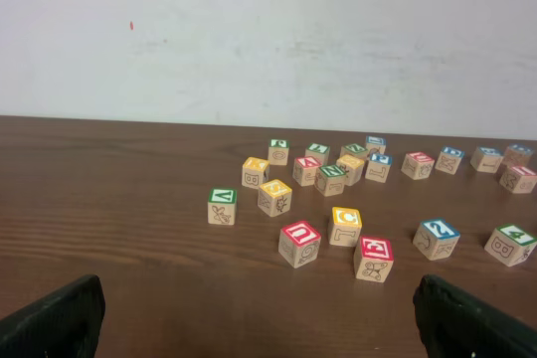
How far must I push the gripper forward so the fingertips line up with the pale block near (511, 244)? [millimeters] 200
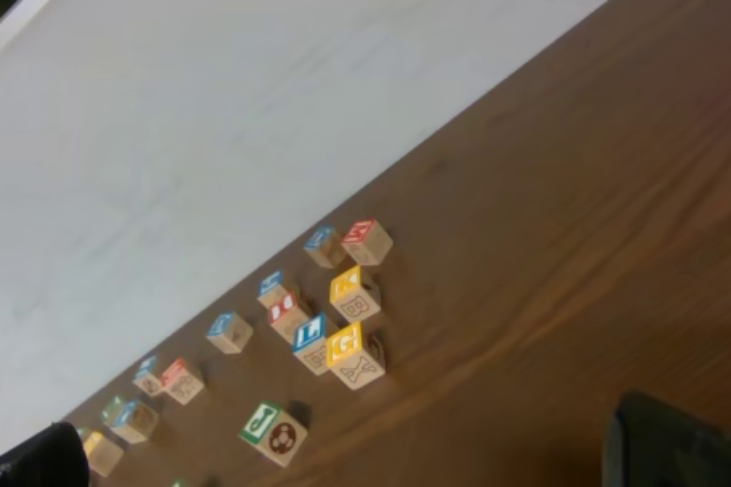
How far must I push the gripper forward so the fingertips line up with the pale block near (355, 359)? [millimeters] 225
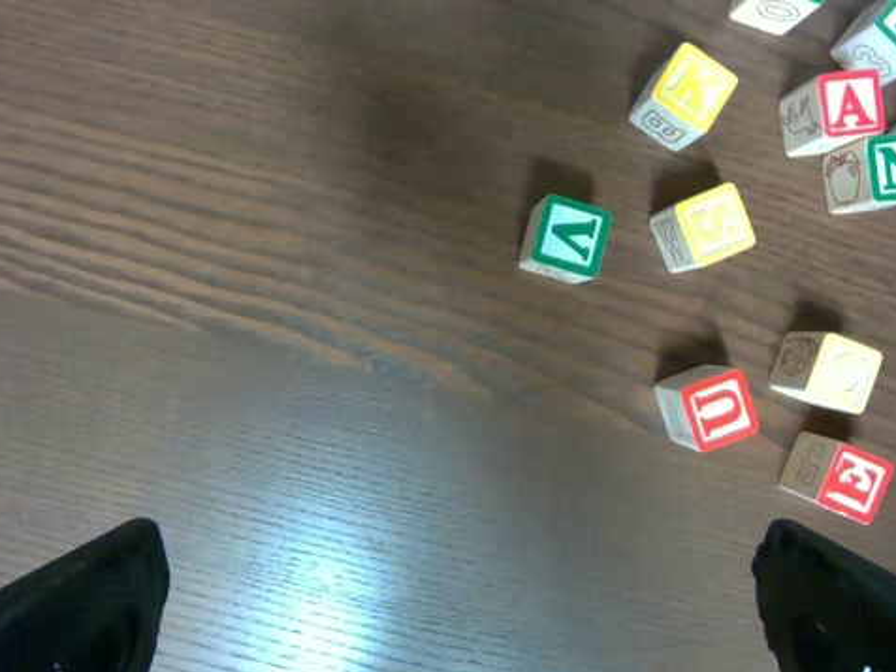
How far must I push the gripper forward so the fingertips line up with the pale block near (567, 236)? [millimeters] 185
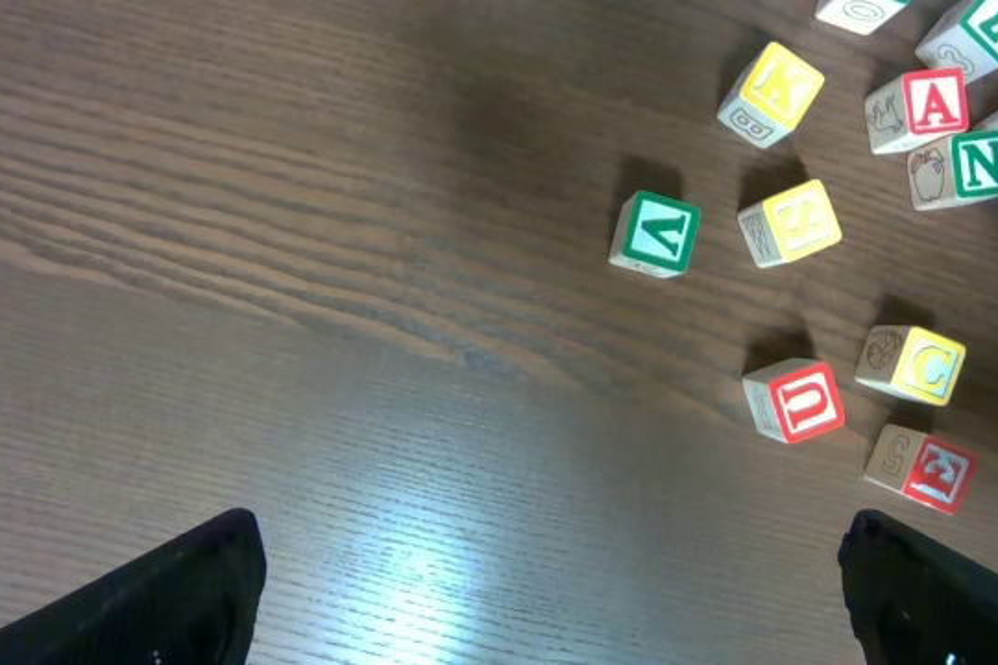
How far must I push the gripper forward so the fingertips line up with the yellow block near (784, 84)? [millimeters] 218
